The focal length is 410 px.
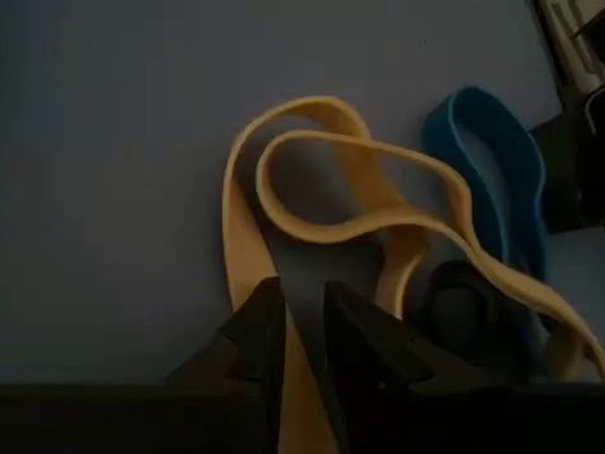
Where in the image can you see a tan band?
[296, 189]

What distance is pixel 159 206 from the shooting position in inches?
4.34

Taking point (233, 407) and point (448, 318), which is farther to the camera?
point (448, 318)

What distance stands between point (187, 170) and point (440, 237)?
3.47 inches

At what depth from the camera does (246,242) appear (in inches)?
4.47

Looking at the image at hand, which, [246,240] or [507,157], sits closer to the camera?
[246,240]

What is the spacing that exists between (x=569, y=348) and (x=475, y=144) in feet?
0.27

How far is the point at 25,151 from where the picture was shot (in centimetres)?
10.0

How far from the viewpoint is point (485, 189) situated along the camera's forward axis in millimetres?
139

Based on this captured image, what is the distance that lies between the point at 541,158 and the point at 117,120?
0.14 metres

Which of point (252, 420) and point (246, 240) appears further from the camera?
point (246, 240)

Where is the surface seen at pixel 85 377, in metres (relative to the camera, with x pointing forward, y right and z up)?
(0.089, -0.050, -0.035)

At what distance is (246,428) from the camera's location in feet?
0.15

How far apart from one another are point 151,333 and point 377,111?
11.4cm

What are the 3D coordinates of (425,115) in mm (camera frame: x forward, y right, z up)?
(169, 49, 45)

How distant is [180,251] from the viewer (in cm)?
10.8

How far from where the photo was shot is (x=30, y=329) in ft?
0.29

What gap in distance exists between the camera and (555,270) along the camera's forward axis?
165 mm
